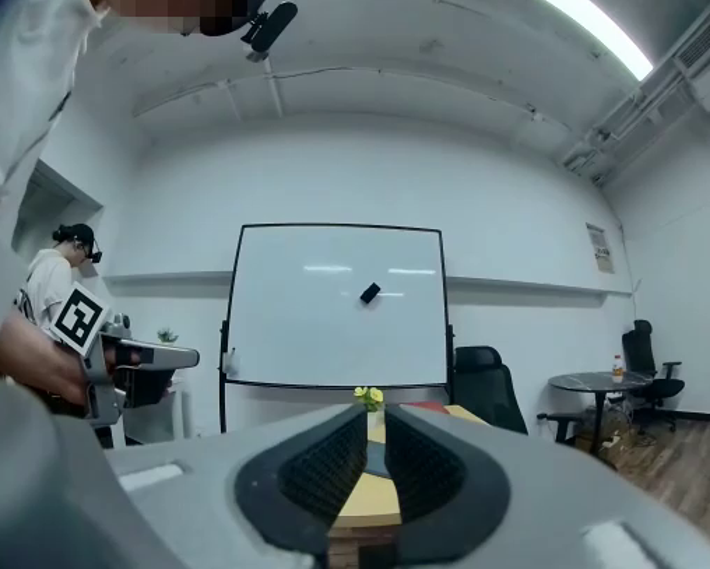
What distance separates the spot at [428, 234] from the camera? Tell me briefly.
The depth of the spot at [428, 234] is 1.23 meters.

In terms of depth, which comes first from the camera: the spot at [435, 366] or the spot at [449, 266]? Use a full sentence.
Of the spot at [449, 266] and the spot at [435, 366], the one nearer the lens is the spot at [435, 366].

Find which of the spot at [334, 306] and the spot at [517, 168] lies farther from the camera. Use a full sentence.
For the spot at [334, 306] versus the spot at [517, 168], the deeper object is the spot at [517, 168].

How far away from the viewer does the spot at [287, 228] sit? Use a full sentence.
In this image, the depth of the spot at [287, 228] is roughly 1.23 meters.

